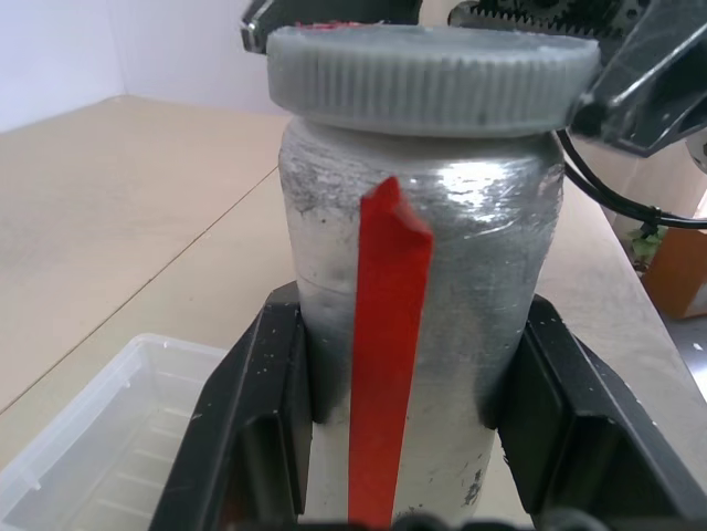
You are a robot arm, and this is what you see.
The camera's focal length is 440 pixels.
Prompt: Point 589,320 is how far from the camera? Measure in cm. A rough figure will do.
Response: 31

Prompt: Tell me the distance from the camera to point 146,284. Measure in cm. A rough figure will do.
Response: 32

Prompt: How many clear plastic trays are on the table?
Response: One

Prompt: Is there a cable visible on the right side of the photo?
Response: Yes, a black cable is visible on the right.

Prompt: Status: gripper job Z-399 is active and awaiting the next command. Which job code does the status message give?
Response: Z-399

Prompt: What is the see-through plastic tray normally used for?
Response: Holding or storing small items

Prompt: Point 38,337 is it farther from camera than the lidded jar at pixel 414,278? Reply YES or NO.
Response: YES

Prompt: Give the depth of point 189,217 relative to the camera. Measure in cm. A rough figure will do.
Response: 41

